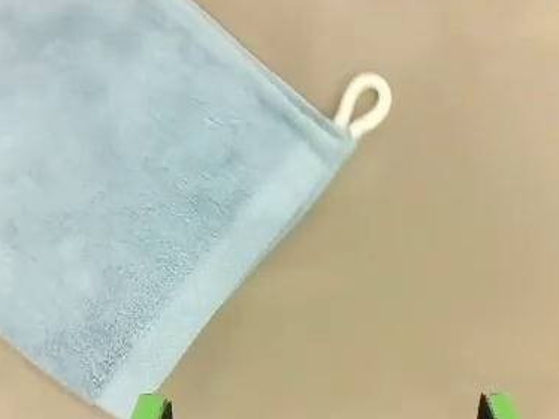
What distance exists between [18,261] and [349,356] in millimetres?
166

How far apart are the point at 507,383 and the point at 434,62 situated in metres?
0.185

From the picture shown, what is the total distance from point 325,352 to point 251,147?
0.106m

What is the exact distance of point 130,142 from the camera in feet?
0.749

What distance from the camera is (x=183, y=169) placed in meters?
0.234

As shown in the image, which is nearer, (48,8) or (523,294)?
(48,8)

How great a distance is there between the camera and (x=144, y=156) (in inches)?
9.06

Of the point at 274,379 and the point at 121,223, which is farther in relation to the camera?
the point at 274,379

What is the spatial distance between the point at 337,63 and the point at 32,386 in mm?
210

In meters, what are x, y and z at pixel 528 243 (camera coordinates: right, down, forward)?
(0.134, 0.016, 0.271)

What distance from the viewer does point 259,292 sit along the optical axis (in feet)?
0.814

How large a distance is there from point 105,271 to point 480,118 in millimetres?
194

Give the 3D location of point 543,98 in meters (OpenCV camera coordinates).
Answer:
(0.139, -0.062, 0.261)

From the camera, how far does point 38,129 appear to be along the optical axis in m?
0.220

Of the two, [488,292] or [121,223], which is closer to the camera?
[121,223]

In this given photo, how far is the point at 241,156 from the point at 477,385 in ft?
0.594

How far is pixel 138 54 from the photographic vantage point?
223 millimetres

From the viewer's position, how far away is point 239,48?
231mm

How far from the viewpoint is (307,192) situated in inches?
9.66

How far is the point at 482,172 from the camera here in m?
0.260

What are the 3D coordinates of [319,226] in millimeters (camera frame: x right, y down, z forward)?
(18, 8, 249)
